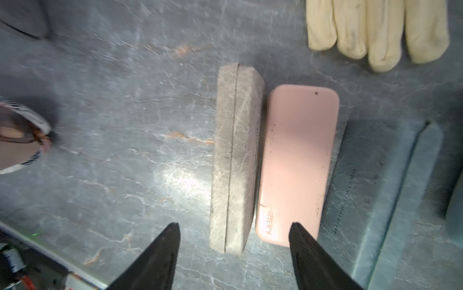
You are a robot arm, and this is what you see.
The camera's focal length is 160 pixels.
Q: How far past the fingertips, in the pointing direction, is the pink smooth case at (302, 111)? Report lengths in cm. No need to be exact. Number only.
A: 9
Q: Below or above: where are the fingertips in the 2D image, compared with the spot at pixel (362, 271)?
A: Above.
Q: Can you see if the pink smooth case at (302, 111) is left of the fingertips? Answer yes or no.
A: No.
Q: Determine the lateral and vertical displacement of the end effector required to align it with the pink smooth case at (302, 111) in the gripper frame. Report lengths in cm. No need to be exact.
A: right: 7, up: 4
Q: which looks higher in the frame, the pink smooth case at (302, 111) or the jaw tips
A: The pink smooth case at (302, 111).
